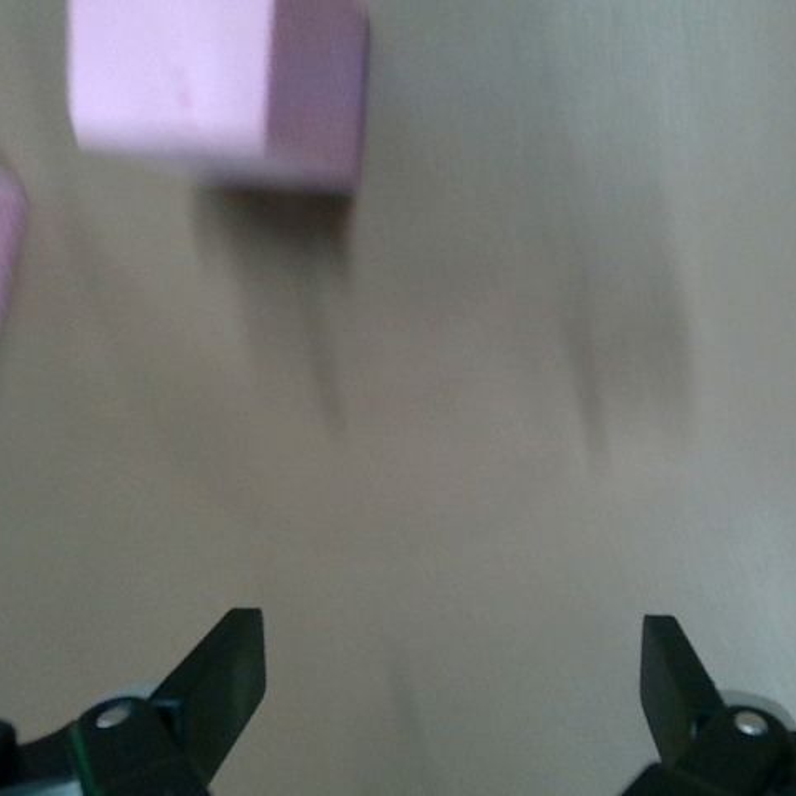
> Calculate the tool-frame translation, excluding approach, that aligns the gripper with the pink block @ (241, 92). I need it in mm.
left by 59, up by 146
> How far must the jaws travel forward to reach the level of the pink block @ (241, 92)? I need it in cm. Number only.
2.2
